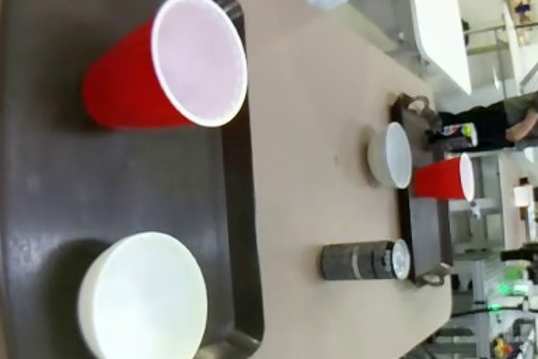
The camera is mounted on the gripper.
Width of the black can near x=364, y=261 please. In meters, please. I'd estimate 0.048m.
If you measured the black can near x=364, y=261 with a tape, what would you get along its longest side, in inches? close to 4.8in
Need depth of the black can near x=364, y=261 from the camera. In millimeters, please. Looks like 661mm.
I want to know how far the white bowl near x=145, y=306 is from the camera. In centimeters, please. Close to 37.4cm.
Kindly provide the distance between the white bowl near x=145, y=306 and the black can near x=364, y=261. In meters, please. Somewhere around 0.345m.
